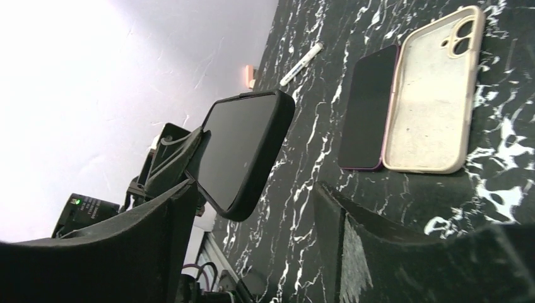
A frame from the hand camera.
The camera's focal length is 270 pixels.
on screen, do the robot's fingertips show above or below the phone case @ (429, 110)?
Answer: below
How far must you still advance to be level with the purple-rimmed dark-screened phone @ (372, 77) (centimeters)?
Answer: 19.5
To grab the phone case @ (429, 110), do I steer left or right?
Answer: right
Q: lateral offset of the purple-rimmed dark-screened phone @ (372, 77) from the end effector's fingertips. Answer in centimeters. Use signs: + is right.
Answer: 13.5
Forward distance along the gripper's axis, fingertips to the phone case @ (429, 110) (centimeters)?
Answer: 10.9
